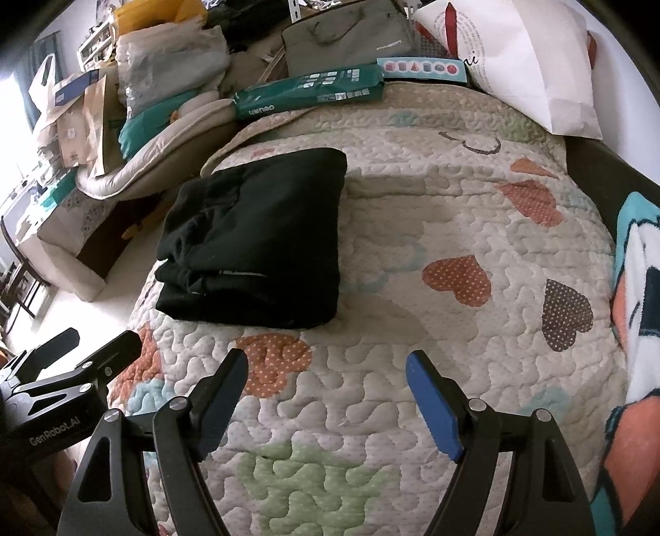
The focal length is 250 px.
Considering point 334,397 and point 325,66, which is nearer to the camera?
point 334,397

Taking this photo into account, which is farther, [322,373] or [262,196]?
[262,196]

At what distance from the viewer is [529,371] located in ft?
0.464

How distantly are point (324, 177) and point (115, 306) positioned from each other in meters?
0.994

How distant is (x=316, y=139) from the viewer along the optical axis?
1.335 feet

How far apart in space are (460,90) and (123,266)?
135.6 cm

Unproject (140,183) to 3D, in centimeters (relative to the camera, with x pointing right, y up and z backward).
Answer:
(-47.6, 25.7, -48.4)

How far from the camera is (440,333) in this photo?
0.178 m

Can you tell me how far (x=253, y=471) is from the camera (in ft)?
0.427

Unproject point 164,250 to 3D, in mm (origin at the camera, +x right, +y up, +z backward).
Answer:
(-144, 30, -192)

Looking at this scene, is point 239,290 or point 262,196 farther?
point 262,196

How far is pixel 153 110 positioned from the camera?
42.5 cm

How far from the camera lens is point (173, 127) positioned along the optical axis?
41.5 cm

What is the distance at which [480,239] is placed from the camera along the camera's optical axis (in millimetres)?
223

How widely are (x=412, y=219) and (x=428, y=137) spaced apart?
0.227 m

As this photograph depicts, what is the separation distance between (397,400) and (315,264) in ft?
0.350

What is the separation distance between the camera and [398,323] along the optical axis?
0.189 meters

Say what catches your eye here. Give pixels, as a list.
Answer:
- cartoon blanket (639,330)
